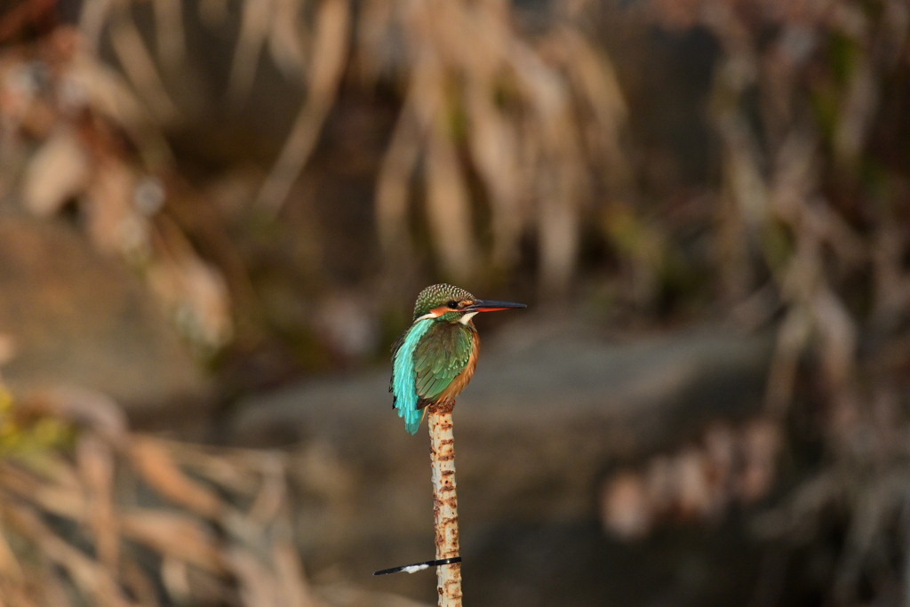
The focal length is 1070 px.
### Depth to the perched bird, please. (in inches)
Around 34.1in

### For this image, is the spot at pixel 403,387 less than 20in away from the camera?
No

### distance from the spot at pixel 437,359 to the perched bird at 438,350 (inches)?
Around 0.3in

